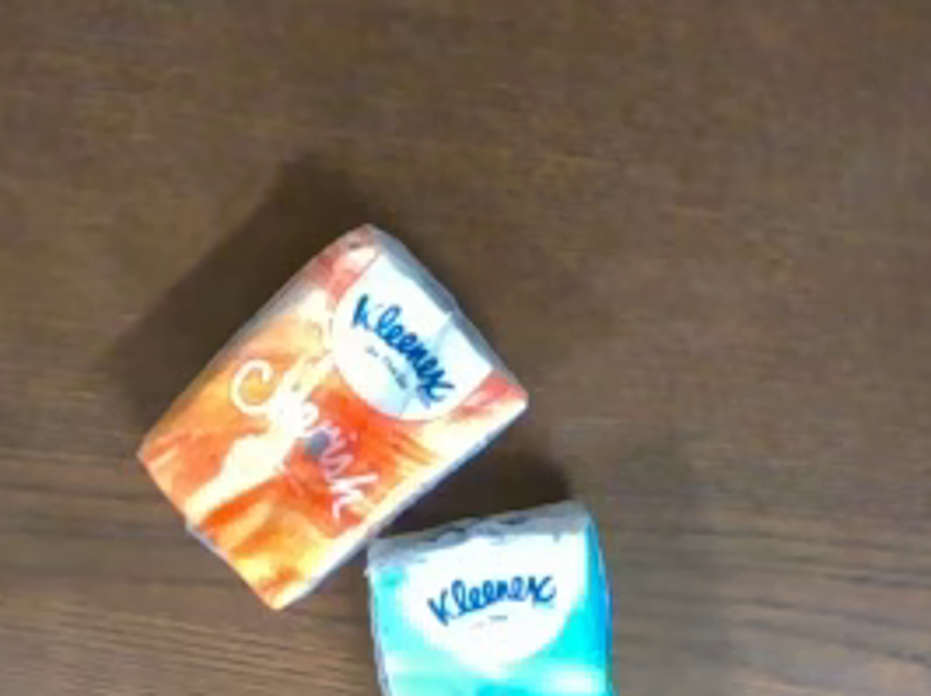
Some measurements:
Q1. Which way should a wrist camera swing, right or left, to re-center its view from the orange Kleenex pack @ 351,393 to the teal Kleenex pack @ 491,606?
A1. right

Q2. Compared with the orange Kleenex pack @ 351,393, does the teal Kleenex pack @ 491,606 have more room between it and the photo's top edge?
A2. yes

Q3. If you rotated this photo by 180 degrees, would the orange Kleenex pack @ 351,393 be the lower of the two, compared with the teal Kleenex pack @ 491,606?
A3. yes

Q4. From the viewpoint of someone looking back toward the camera, is the teal Kleenex pack @ 491,606 left of the orange Kleenex pack @ 351,393?
A4. yes

